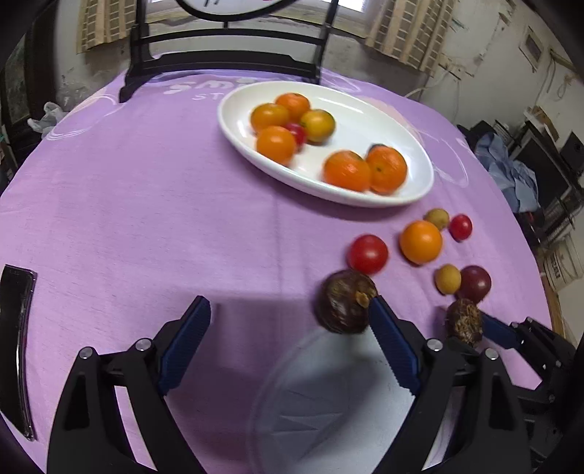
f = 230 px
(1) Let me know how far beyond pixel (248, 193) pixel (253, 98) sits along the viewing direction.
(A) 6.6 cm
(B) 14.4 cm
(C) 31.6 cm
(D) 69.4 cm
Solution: A
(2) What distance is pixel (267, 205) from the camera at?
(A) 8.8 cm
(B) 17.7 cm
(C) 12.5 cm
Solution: B
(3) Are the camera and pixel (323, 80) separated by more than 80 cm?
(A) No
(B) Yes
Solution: A
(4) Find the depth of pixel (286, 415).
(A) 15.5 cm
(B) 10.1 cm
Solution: B
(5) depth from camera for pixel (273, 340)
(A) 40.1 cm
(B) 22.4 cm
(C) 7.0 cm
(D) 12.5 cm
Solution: D
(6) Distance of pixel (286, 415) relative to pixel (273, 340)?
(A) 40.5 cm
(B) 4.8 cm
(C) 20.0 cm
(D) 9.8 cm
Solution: B
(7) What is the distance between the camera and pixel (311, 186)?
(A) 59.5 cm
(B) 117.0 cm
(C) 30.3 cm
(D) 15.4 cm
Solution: D
